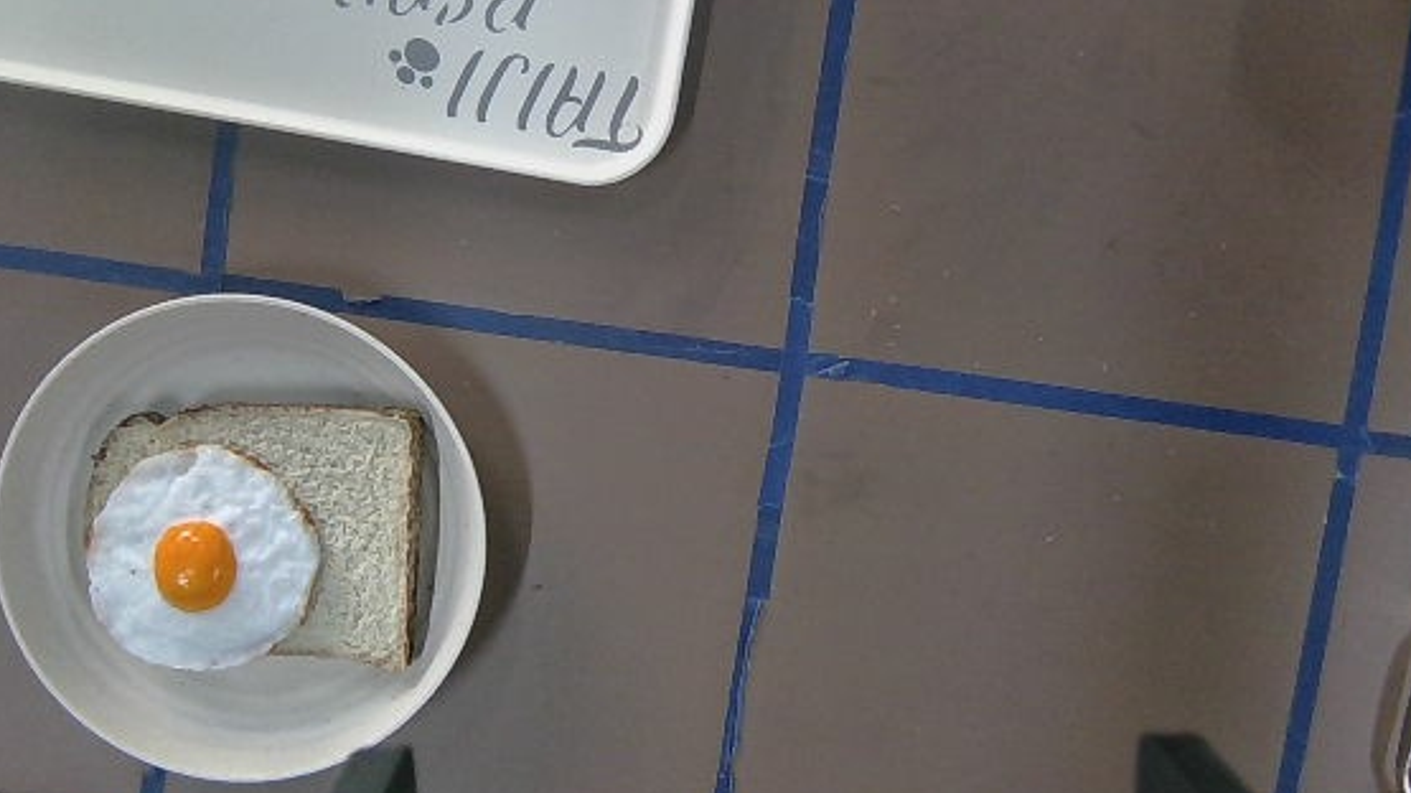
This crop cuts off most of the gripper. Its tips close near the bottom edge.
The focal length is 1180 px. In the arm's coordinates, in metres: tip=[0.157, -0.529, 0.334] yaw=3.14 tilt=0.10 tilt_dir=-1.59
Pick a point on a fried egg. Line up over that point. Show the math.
Fried egg: at (204, 550)
Where the gripper would land: (712, 474)
Gap right in the picture ≈ -0.200 m
Gap up in the picture ≈ -0.022 m
Picture right, in the arm's axes = (cos(yaw), sin(yaw)) = (cos(3.14), sin(3.14)) = (-1.000, 0.002)
Picture up, in the arm's axes = (-sin(yaw), cos(yaw)) = (-0.002, -1.000)
Move = gap right * picture right + gap up * picture up = -0.200 * (-1.000, 0.002) + (-0.022) * (-0.002, -1.000) = (0.200, 0.022) m
Goal = tip + move = (0.157, -0.529) + (0.200, 0.022) = (0.357, -0.507) m
Distance to move = sqrt(0.200^2 + 0.022^2) = 0.201 m
Already lined up (within 0.02 m)? 0.201 >= 0.02, so no
